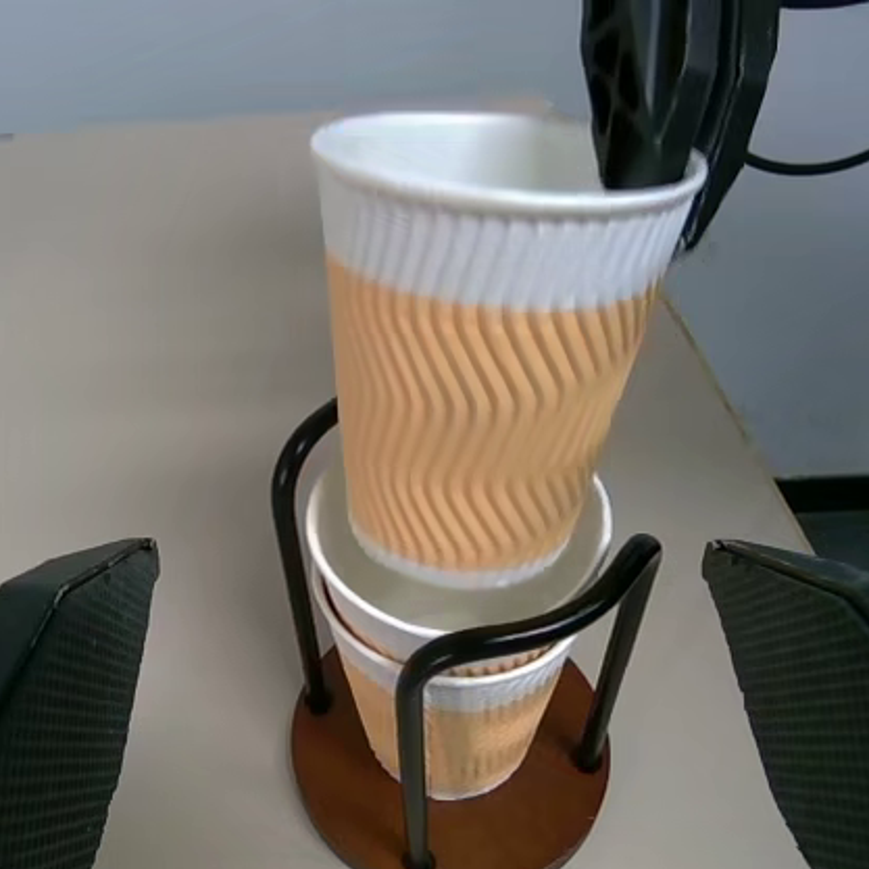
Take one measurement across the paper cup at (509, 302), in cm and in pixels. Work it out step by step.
Physical size: about 9.8 cm
Edges: (509, 115), (509, 582)
Apparent size = 582 - 115 = 467 px
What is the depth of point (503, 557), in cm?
17.4
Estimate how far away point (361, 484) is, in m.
0.176
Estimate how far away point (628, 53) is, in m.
0.135
